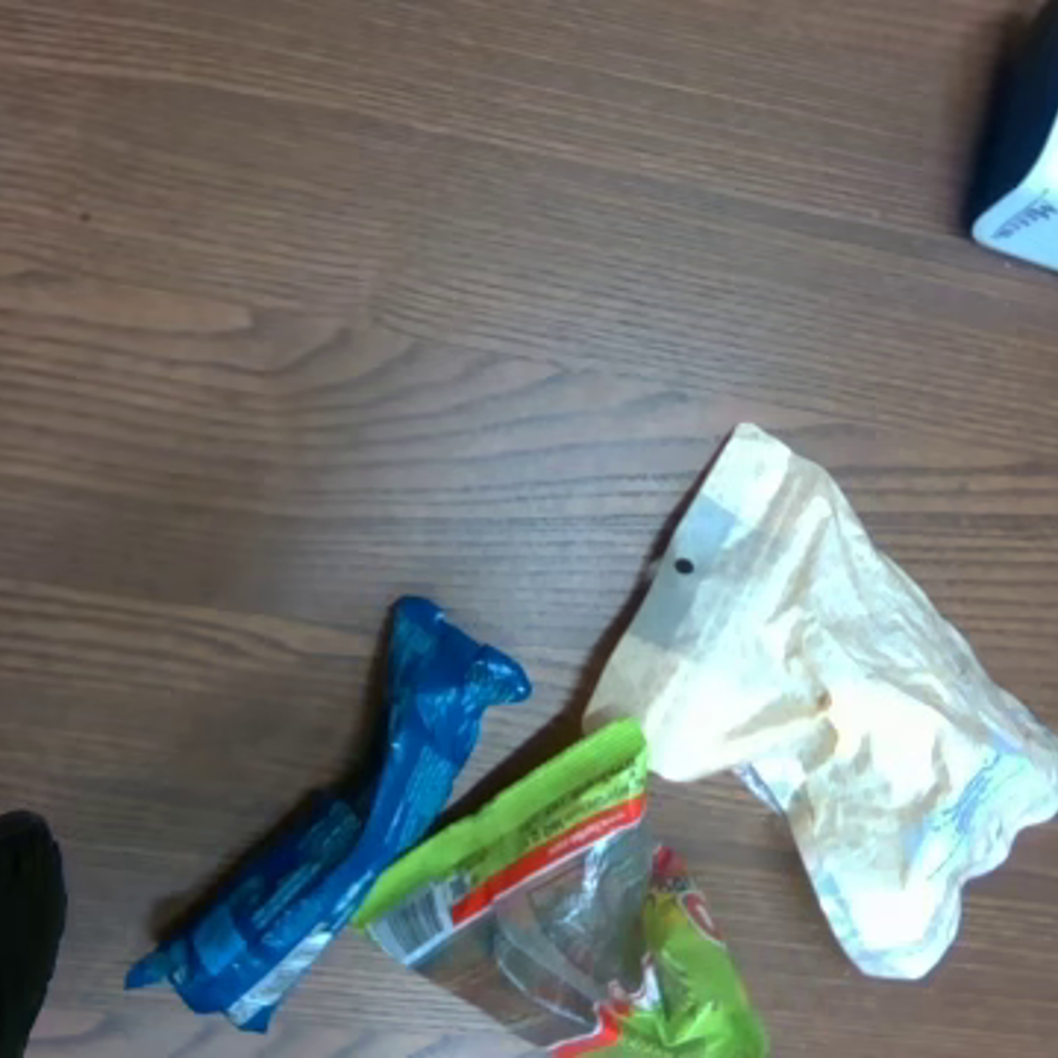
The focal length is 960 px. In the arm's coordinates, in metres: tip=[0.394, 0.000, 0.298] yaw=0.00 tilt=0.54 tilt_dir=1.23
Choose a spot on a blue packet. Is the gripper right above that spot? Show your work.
Blue packet: pixel (236, 956)
Where the gripper would land: (407, 653)
Offset right in the picture: about -0.060 m
Offset up in the picture: about -0.108 m
Picture right, in the arm's axes = (cos(yaw), sin(yaw)) = (cos(0.00), sin(0.00)) = (1.000, 0.000)
Picture up, in the arm's axes = (-sin(yaw), cos(yaw)) = (0.000, 1.000)
Move = offset right * picture right + offset up * picture up = -0.060 * (1.000, 0.000) + (-0.108) * (0.000, 1.000) = (-0.060, -0.108) m
Goal = tip + move = (0.394, 0.000) + (-0.060, -0.108) = (0.334, -0.108) m
Distance to move = sqrt((-0.060)^2 + (-0.108)^2) = 0.124 m
Lined up (within 0.02 m)? 0.124 >= 0.02, so no
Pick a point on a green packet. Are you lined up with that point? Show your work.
Green packet: pixel (536, 909)
Where the gripper would land: (407, 653)
Offset right in the picture: about 0.046 m
Offset up in the picture: about -0.091 m
Picture right, in the arm's axes = (cos(yaw), sin(yaw)) = (cos(0.00), sin(0.00)) = (1.000, 0.000)
Picture up, in the arm's axes = (-sin(yaw), cos(yaw)) = (0.000, 1.000)
Move = offset right * picture right + offset up * picture up = 0.046 * (1.000, 0.000) + (-0.091) * (0.000, 1.000) = (0.046, -0.091) m
Goal = tip + move = (0.394, 0.000) + (0.046, -0.091) = (0.440, -0.091) m
Distance to move = sqrt(0.046^2 + (-0.091)^2) = 0.102 m
Lined up (within 0.02 m)? 0.102 >= 0.02, so no
